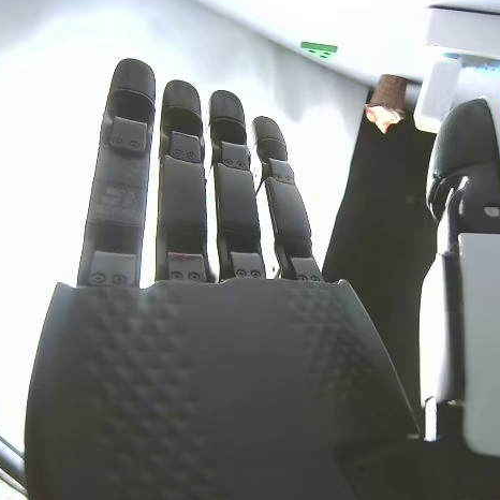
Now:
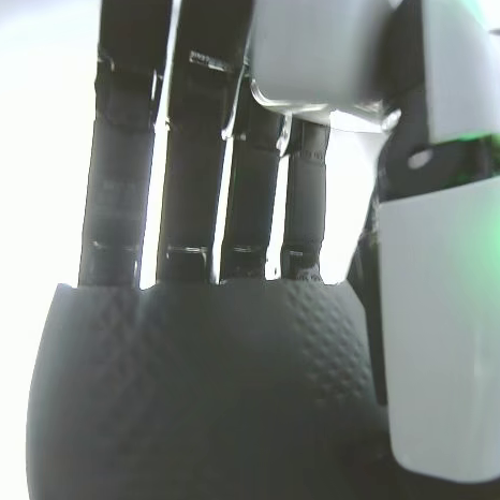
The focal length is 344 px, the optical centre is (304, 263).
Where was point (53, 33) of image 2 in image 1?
[88, 25]
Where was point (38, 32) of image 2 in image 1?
[76, 24]
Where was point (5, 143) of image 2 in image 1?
[54, 117]
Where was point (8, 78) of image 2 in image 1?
[54, 63]
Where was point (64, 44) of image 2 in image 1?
[97, 34]
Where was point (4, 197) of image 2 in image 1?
[54, 164]
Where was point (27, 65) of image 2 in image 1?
[69, 52]
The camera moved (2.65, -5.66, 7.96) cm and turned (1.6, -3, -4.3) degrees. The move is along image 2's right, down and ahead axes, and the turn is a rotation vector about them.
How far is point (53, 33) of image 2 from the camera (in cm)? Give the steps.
Match in image 1: (88, 25)
Lens distortion: too large to triangulate
Estimated depth ≈ 27.1 cm
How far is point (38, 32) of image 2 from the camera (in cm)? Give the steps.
Match in image 1: (76, 24)
Lens distortion: too large to triangulate
Estimated depth ≈ 26.5 cm
